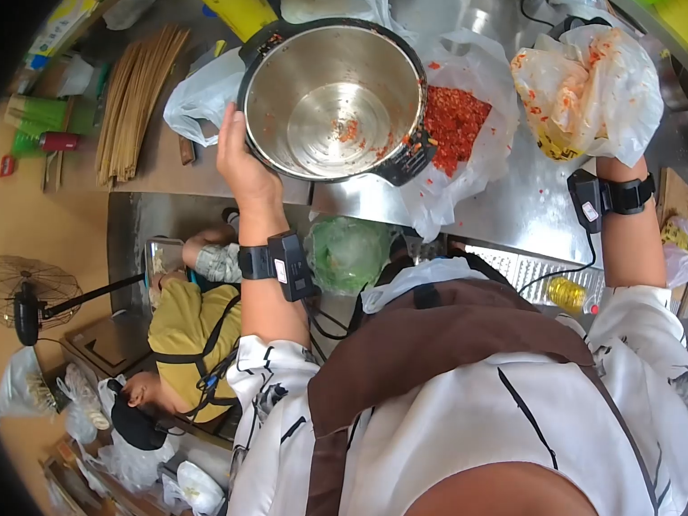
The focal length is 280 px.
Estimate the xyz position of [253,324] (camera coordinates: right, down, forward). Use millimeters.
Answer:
(-110, 77, 312)

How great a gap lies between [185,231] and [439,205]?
1.437m

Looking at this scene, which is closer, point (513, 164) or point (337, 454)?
point (337, 454)

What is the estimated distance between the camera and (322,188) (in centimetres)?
53.8

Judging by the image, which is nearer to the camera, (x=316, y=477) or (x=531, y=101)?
(x=316, y=477)

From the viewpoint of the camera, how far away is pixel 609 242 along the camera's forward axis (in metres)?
0.209

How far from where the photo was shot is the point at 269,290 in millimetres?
306

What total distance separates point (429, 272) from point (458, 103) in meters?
0.276

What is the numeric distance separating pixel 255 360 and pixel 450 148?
40.0cm

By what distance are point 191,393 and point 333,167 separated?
25.99 inches

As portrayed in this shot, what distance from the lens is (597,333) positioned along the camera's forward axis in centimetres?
21.0

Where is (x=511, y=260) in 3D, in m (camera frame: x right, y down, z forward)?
(0.860, 0.012, 1.247)

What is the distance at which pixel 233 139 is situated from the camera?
25.4cm

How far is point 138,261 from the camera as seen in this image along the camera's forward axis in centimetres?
148.2

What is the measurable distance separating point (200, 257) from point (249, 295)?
75.7cm

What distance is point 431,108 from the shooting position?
1.257 ft

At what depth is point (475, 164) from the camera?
339 mm

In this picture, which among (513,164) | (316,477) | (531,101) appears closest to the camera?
(316,477)

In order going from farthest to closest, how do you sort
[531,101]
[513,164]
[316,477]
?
[513,164]
[531,101]
[316,477]

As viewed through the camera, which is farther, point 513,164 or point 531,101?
point 513,164

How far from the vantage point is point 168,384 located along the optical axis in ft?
1.957

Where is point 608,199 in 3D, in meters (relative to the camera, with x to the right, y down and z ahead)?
(0.270, -0.065, 0.185)

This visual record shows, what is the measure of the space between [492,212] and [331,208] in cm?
32.0
